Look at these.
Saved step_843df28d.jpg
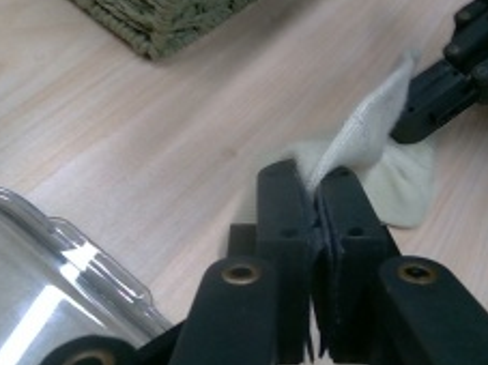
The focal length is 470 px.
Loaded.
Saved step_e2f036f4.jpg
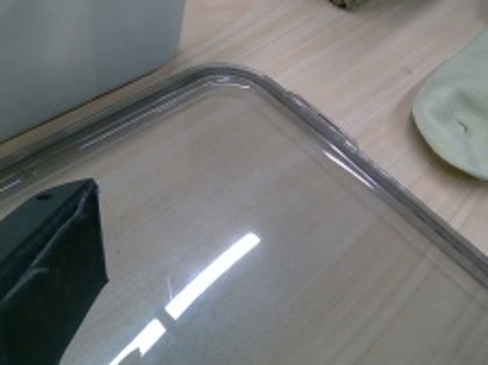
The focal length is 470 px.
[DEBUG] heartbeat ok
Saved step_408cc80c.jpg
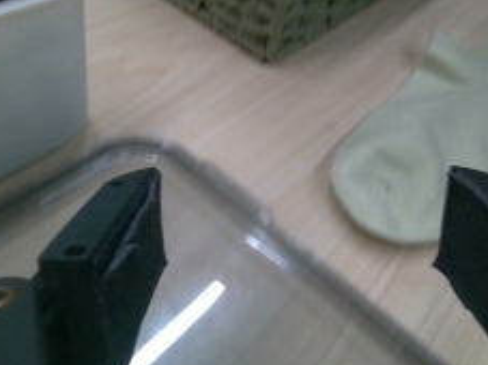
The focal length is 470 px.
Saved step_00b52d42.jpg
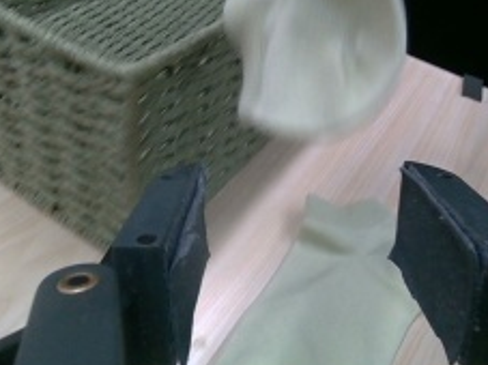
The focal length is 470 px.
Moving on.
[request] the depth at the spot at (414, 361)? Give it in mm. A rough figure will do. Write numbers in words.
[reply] two hundred thirty-six millimetres
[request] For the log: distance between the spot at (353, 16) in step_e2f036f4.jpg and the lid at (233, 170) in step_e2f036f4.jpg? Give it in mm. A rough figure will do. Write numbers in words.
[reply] one hundred thirty-eight millimetres
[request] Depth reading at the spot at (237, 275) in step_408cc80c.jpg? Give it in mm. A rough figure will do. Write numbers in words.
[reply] one hundred eighty millimetres
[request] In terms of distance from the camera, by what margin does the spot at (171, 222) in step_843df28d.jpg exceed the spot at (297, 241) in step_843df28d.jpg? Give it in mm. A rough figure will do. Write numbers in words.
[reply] ninety millimetres
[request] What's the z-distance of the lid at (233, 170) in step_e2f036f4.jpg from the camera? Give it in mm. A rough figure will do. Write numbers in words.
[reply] one hundred eighty-seven millimetres
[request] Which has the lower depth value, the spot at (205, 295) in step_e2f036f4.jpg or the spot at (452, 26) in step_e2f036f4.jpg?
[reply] the spot at (205, 295) in step_e2f036f4.jpg
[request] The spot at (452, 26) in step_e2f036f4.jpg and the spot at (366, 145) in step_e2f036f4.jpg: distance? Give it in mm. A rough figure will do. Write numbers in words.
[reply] one hundred twenty-four millimetres
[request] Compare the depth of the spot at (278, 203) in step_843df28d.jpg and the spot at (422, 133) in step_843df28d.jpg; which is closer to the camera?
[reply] the spot at (278, 203) in step_843df28d.jpg
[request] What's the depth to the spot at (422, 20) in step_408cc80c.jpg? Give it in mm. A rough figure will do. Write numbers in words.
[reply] three hundred twenty-six millimetres
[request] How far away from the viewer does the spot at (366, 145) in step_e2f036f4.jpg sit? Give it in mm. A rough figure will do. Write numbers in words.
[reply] two hundred nine millimetres
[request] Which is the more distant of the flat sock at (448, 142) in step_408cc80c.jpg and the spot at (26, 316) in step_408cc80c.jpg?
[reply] the flat sock at (448, 142) in step_408cc80c.jpg
